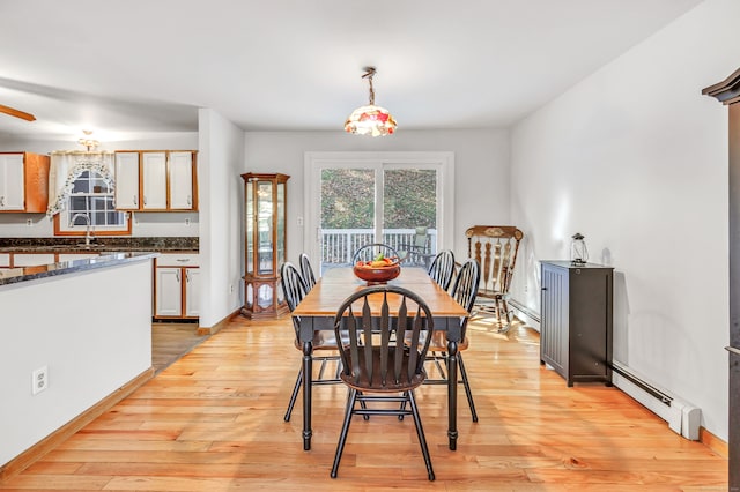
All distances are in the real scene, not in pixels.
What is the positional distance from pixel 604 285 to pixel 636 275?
0.23 metres

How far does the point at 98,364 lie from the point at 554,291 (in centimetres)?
315

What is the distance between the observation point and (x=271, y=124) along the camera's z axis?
495 cm

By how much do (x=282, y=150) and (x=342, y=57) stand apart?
2.59 m

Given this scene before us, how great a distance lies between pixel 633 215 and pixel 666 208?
1.07ft

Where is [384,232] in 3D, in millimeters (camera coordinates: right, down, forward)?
(193, -178, 5426)

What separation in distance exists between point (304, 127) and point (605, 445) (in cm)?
443

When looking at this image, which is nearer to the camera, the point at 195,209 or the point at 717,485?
the point at 717,485

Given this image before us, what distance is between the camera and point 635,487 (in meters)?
1.81

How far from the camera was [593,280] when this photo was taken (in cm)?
288

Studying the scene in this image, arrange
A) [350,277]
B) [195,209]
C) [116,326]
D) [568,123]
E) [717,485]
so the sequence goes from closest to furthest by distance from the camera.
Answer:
[717,485] < [116,326] < [350,277] < [568,123] < [195,209]

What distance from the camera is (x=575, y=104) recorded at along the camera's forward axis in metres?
3.60

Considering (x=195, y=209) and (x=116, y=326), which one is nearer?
(x=116, y=326)

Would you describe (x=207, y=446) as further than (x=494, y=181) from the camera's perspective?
No

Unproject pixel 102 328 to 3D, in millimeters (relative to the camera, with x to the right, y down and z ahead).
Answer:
(-1636, 505, 2482)

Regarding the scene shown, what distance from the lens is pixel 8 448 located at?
185 centimetres

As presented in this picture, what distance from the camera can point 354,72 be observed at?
3.24 metres

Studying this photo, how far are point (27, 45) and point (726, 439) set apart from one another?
4.74 metres

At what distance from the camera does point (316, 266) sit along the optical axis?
5434mm

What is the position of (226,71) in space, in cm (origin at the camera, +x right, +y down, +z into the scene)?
(-114, -139, 323)

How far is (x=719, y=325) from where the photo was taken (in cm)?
207

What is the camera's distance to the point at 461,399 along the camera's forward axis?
2705mm

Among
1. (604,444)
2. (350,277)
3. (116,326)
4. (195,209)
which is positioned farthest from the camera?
(195,209)
